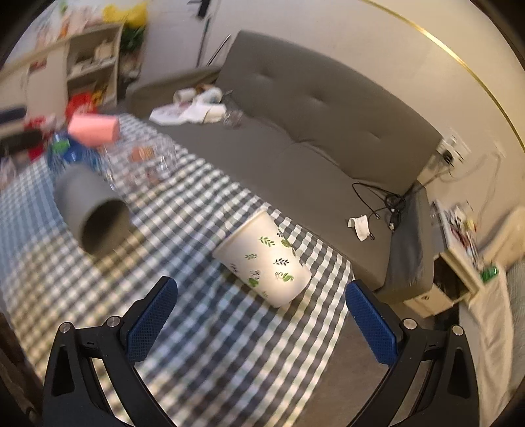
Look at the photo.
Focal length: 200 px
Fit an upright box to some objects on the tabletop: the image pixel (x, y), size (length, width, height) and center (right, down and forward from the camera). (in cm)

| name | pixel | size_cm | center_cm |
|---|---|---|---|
| white paper cup | [257, 252] | [8.2, 5.0, 7.0] | [0.0, 5.5, 19.2] |

